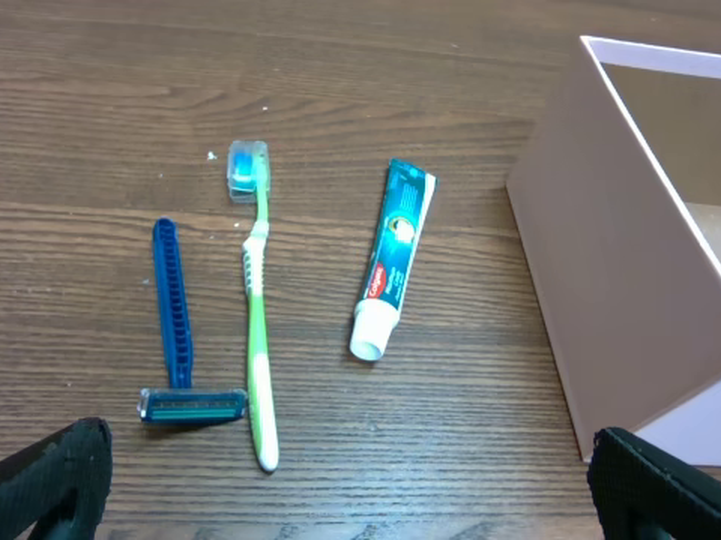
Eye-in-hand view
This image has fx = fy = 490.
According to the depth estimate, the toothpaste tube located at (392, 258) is 24.9 cm from the camera.
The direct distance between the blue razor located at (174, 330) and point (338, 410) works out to 8.1 cm.
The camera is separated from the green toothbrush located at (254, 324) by 22.9 cm.
